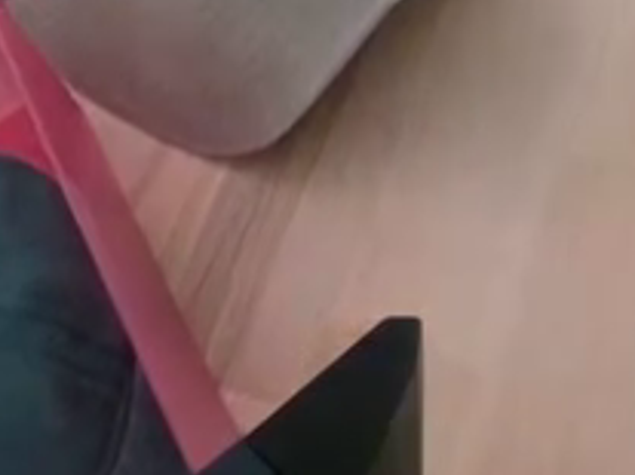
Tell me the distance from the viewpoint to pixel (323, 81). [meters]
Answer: roughly 0.273 meters
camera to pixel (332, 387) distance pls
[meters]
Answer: roughly 0.087 meters
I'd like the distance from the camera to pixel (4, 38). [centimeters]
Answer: roughly 26.7 centimeters
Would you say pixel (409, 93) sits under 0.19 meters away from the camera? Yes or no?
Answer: no
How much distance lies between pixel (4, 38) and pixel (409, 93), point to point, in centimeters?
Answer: roughly 11.4 centimeters
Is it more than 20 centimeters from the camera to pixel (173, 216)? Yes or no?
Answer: yes
